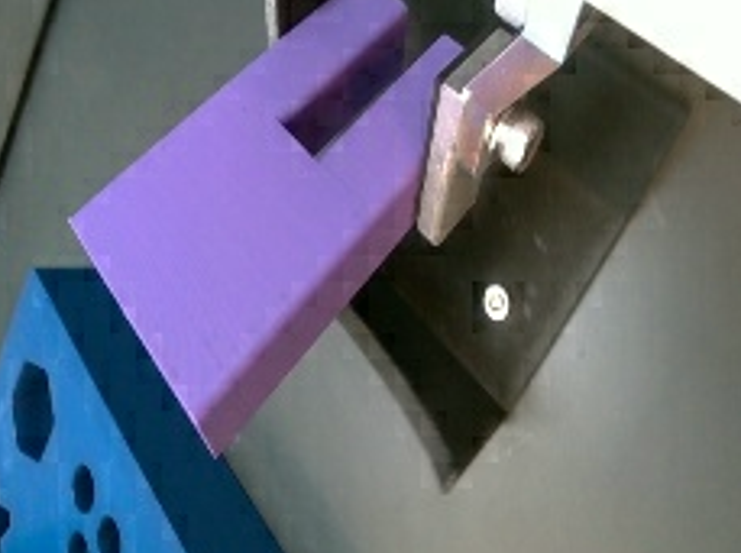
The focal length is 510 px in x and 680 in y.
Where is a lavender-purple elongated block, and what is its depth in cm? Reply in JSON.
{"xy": [237, 240], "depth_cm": 12.2}
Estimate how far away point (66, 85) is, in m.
0.365
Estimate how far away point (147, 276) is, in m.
0.117
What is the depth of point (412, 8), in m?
0.214
